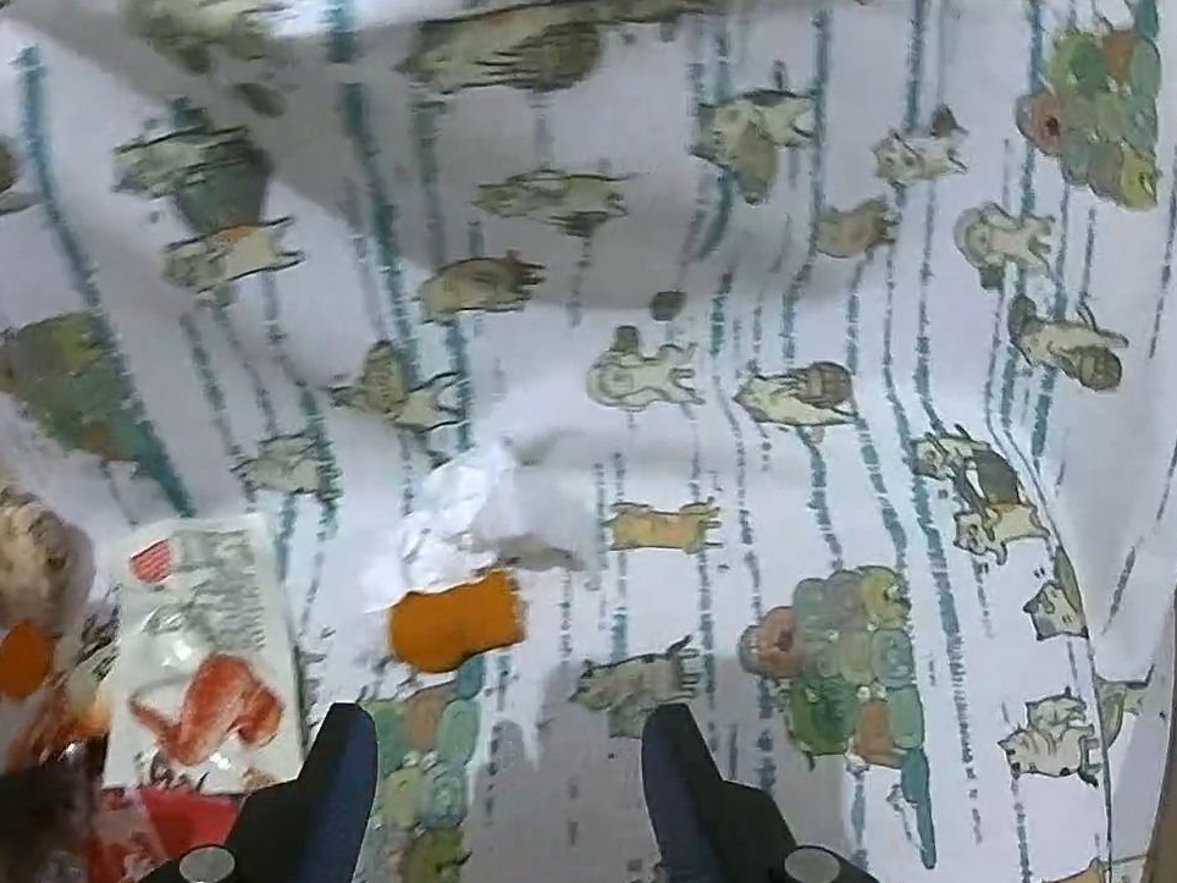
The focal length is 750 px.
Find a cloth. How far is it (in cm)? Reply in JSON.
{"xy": [711, 110], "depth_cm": 19.0}
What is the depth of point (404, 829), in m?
0.23
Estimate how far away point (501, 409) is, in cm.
27.4
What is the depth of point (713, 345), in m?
0.28
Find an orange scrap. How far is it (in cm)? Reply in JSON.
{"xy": [434, 629], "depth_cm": 24.6}
